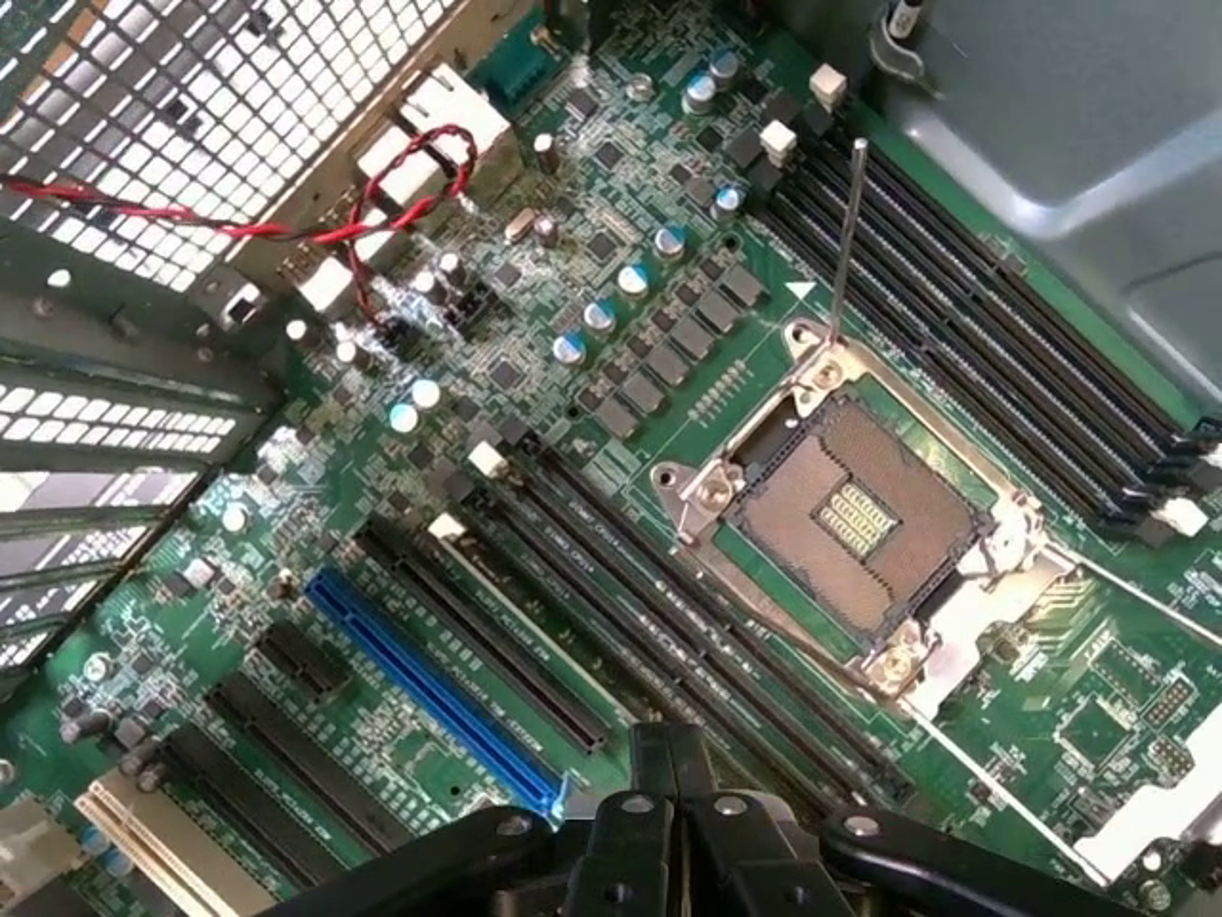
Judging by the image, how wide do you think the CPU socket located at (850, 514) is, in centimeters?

8.8 cm.

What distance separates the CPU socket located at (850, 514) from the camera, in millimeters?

215 mm.

